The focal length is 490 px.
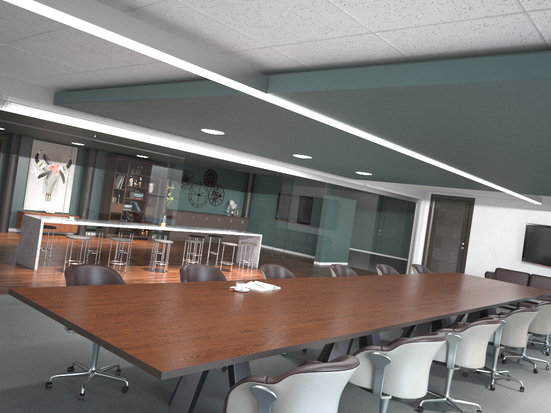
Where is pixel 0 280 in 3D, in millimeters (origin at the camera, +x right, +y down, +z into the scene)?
(-2701, 727, 4845)

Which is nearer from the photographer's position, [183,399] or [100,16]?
[100,16]

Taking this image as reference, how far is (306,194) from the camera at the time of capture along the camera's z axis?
843 cm

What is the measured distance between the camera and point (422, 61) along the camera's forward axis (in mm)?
2399

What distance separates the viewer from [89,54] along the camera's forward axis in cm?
334

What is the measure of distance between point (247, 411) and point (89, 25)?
5.88 ft

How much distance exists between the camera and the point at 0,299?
15.9 ft

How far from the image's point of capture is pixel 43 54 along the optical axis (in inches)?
139

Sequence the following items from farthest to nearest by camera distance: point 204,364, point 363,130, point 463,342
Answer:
point 363,130, point 463,342, point 204,364

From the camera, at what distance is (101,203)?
5569mm

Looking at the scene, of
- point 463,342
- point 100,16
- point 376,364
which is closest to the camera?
point 100,16

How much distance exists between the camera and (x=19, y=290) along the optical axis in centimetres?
264

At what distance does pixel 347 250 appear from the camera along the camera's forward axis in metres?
9.63

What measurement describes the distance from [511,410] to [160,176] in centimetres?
445

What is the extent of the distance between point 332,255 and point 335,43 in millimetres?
7083

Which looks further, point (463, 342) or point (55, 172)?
point (55, 172)

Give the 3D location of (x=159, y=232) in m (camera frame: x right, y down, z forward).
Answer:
(-1.46, 0.32, 6.23)

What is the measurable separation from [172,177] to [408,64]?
432cm

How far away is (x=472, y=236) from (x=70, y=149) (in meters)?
9.01

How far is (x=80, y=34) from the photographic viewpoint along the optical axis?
291cm

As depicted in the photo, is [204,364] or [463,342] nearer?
[204,364]

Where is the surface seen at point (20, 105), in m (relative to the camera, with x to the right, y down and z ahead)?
(-2.48, -0.98, 4.78)

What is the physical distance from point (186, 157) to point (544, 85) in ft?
26.5
